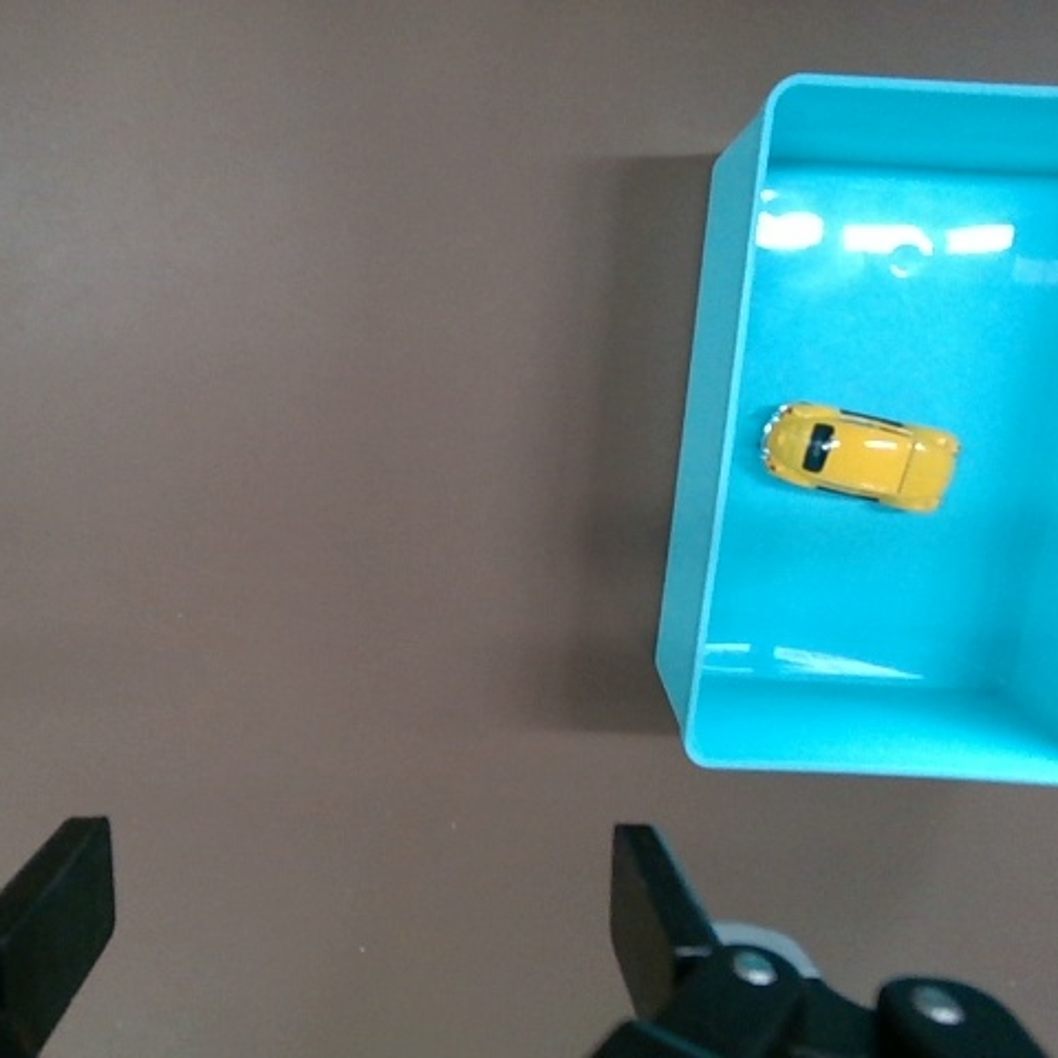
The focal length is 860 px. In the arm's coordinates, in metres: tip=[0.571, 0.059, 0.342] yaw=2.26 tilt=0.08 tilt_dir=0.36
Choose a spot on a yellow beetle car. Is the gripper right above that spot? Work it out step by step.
Yellow beetle car: pixel (898, 463)
Spot straight below the gripper: (416, 524)
Offset right in the picture ≈ 0.260 m
Offset up in the picture ≈ 0.037 m
Picture right, in the arm's axes = (cos(yaw), sin(yaw)) = (cos(2.26), sin(2.26)) = (-0.636, 0.772)
Picture up, in the arm's axes = (-sin(yaw), cos(yaw)) = (-0.772, -0.636)
Move = offset right * picture right + offset up * picture up = 0.260 * (-0.636, 0.772) + 0.037 * (-0.772, -0.636) = (-0.194, 0.177) m
Goal = tip + move = (0.571, 0.059) + (-0.194, 0.177) = (0.377, 0.236) m
Length of the move = sqrt((-0.194)^2 + 0.177^2) = 0.263 m
Lined up (within 0.02 m)? 0.263 >= 0.02, so no
